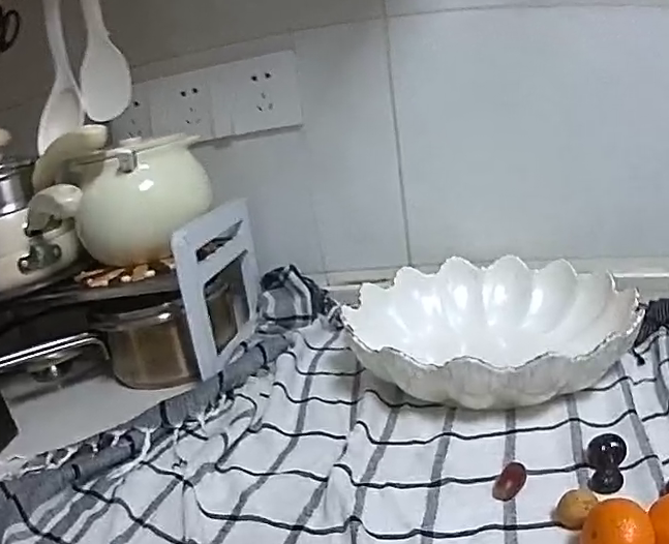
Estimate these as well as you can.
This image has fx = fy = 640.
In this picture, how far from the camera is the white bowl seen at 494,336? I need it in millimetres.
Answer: around 649 mm
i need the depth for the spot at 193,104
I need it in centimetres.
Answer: around 74.5 cm
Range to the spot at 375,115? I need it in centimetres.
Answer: around 70.9 cm
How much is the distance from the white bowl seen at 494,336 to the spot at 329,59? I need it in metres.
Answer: around 0.361 m
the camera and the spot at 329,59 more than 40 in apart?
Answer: no
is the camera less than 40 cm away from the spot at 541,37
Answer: no
